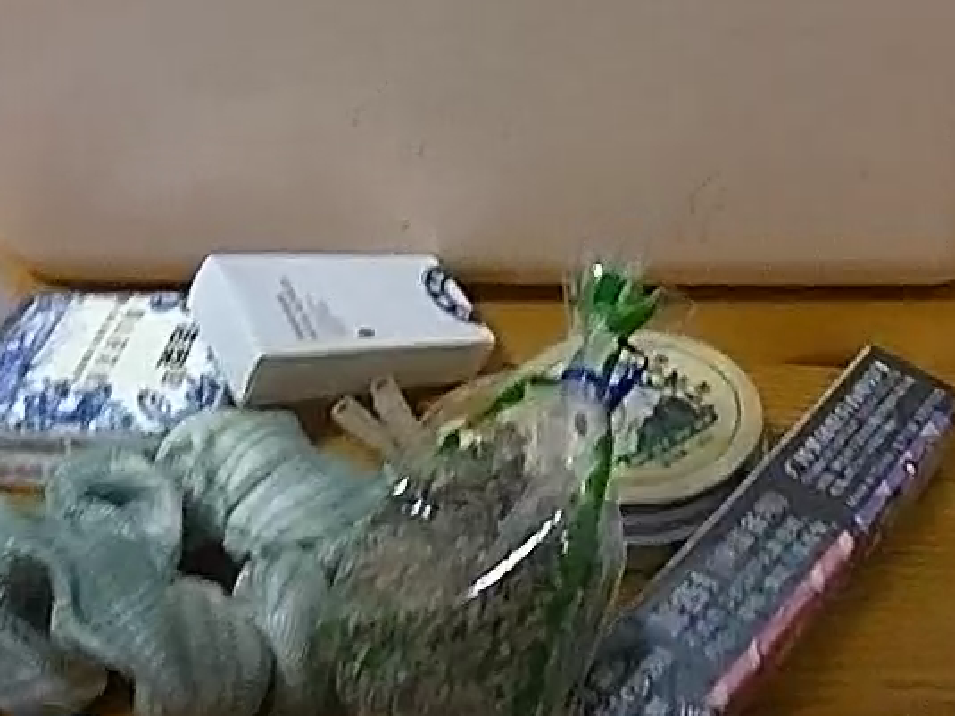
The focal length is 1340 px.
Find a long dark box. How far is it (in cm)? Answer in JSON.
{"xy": [780, 534], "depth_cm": 23.0}
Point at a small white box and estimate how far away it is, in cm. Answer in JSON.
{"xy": [343, 329], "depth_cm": 27.5}
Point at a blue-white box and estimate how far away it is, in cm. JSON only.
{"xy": [84, 391], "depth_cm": 26.9}
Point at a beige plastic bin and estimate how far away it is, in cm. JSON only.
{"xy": [486, 34], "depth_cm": 27.1}
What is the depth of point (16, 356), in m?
0.278
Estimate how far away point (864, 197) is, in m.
0.297
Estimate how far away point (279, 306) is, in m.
0.270
